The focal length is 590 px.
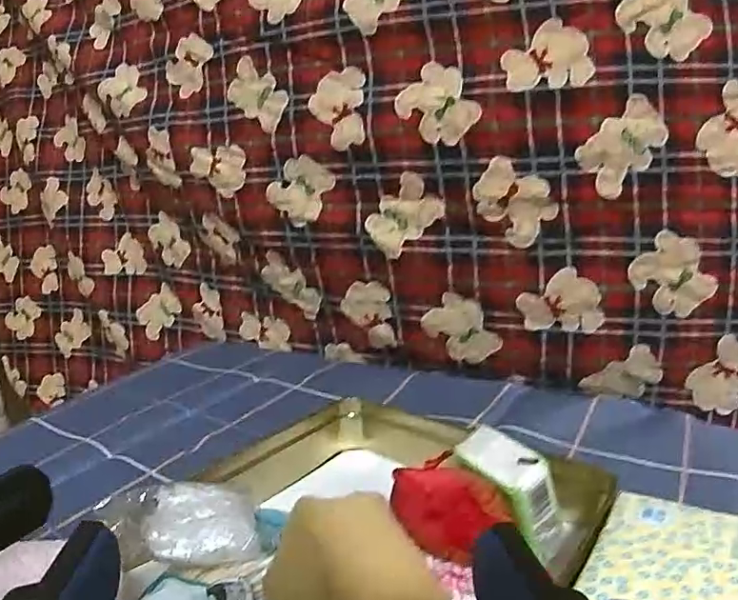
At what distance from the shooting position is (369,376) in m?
0.570

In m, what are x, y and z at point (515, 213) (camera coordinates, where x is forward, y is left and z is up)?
(0.482, -0.124, 0.074)

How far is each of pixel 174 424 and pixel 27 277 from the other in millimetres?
548

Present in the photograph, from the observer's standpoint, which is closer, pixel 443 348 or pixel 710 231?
pixel 710 231

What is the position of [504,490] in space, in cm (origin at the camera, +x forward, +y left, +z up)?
(25.5, -6.4, -8.6)

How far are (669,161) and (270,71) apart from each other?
37.2 centimetres

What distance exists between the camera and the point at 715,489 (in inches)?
13.78

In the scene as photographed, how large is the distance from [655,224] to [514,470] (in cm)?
27.6

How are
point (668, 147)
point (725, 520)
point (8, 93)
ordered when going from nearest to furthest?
point (725, 520) < point (668, 147) < point (8, 93)

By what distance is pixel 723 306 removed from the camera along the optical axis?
42.4cm

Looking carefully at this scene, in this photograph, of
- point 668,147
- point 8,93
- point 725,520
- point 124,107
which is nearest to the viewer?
point 725,520

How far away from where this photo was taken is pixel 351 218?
0.548 meters

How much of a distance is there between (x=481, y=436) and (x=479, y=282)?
9.51 inches

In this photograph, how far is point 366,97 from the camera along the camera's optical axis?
50.8 cm

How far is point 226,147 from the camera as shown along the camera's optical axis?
0.592 m

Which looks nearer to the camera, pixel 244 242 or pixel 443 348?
pixel 443 348

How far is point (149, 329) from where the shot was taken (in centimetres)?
76.9

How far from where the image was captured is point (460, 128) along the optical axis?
18.63 inches

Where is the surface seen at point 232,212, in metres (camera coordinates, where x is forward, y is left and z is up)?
(0.615, 0.144, 0.096)

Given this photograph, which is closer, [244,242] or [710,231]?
[710,231]

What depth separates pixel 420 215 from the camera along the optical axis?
521 mm

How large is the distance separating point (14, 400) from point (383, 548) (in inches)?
36.20

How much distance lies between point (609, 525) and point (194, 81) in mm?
571
